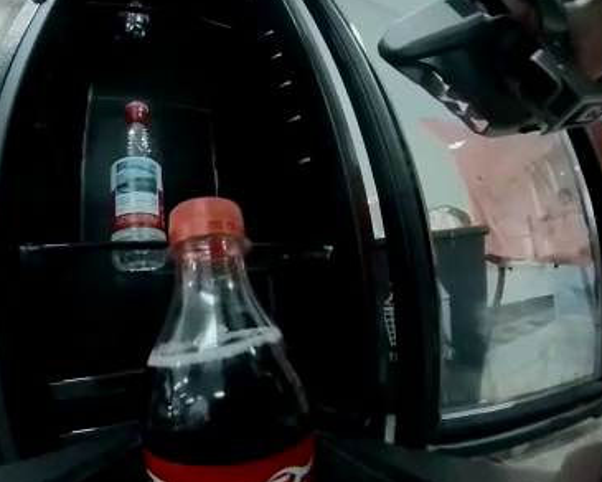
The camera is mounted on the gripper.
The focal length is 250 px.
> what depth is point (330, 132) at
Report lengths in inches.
Its depth is about 12.8 in.
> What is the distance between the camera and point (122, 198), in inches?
Maybe 9.3 in.
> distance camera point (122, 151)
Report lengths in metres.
It's about 0.260 m away.
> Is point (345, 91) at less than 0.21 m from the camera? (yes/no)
no
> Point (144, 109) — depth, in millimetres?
About 300 mm from the camera.
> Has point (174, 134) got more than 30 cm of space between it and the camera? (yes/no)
yes
